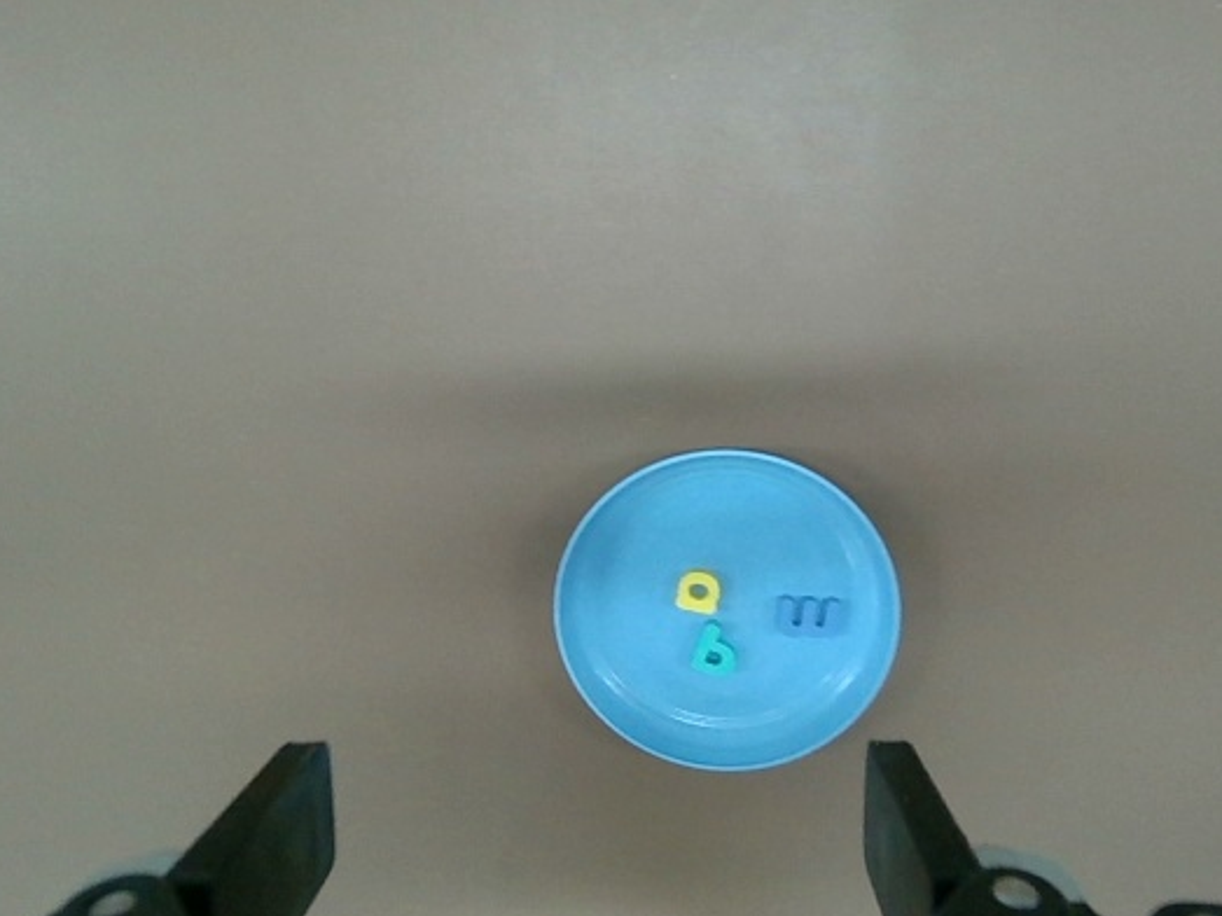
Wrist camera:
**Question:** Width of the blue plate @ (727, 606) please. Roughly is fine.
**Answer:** Around 197 millimeters, I'd say.

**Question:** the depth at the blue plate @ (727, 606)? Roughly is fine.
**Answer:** The camera is 537 millimeters from the blue plate @ (727, 606).

